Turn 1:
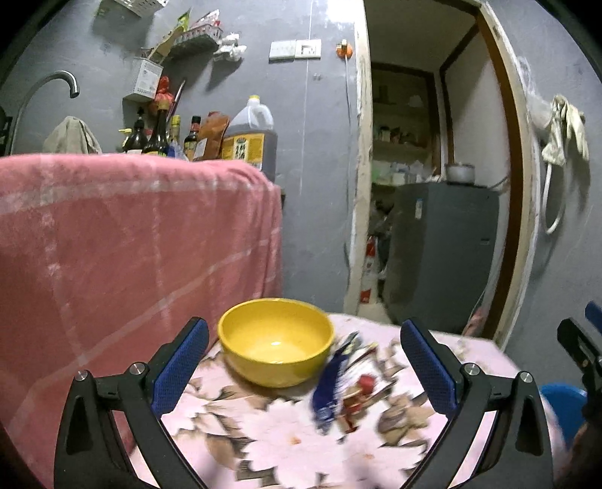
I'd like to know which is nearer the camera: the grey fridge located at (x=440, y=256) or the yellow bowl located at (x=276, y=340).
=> yellow bowl
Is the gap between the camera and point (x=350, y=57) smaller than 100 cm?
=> yes
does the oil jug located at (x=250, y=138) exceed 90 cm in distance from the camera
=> no
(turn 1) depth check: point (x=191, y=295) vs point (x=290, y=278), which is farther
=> point (x=290, y=278)
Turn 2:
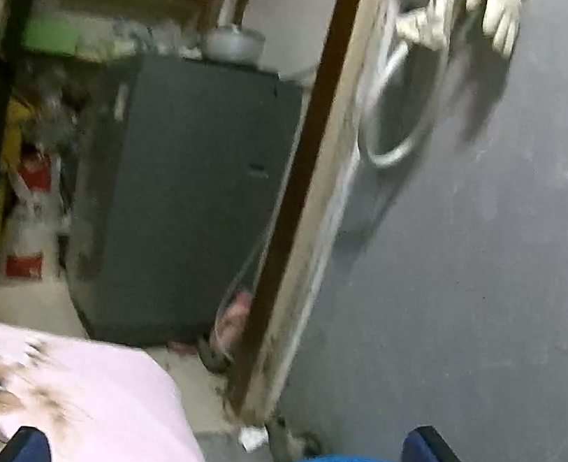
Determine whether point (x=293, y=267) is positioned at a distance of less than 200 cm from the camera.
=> yes
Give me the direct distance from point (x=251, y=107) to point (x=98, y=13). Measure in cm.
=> 107.5
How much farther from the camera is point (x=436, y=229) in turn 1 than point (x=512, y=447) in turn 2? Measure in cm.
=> 36.4
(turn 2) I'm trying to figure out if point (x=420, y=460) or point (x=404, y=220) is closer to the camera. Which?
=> point (x=420, y=460)
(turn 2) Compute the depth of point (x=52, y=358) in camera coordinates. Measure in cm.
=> 27.6
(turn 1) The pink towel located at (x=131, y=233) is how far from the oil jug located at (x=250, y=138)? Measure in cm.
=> 42.7
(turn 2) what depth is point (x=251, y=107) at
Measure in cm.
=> 114.1
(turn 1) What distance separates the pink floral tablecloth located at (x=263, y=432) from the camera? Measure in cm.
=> 16.7
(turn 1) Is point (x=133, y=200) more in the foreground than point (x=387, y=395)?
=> yes
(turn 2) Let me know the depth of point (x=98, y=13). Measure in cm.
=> 162.1
